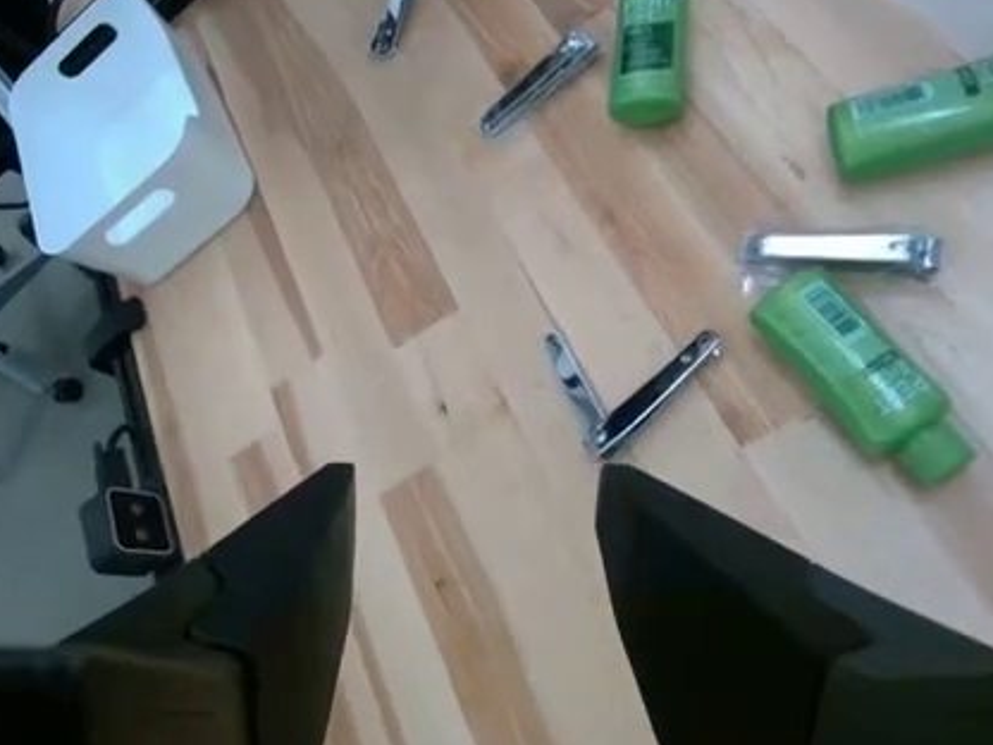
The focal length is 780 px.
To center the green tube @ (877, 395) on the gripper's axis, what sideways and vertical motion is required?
right: 17.9 cm, down: 6.5 cm
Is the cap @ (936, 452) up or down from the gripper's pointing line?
down
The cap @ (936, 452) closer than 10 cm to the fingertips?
no
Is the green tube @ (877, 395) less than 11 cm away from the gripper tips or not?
no
